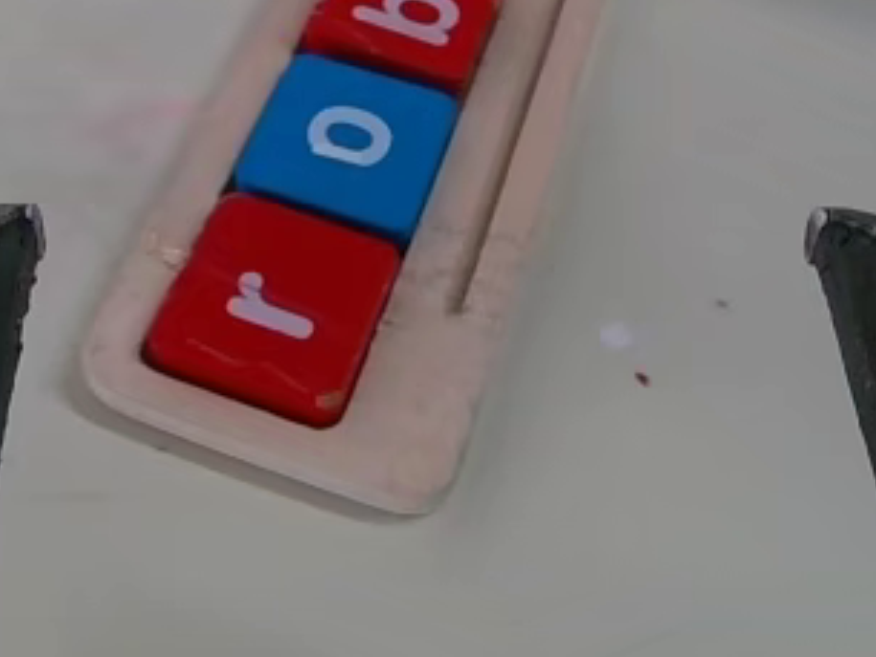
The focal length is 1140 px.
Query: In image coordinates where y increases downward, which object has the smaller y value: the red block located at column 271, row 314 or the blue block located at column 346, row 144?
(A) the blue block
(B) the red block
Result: A
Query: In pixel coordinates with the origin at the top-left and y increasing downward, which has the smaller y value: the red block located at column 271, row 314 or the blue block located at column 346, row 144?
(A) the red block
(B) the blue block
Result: B
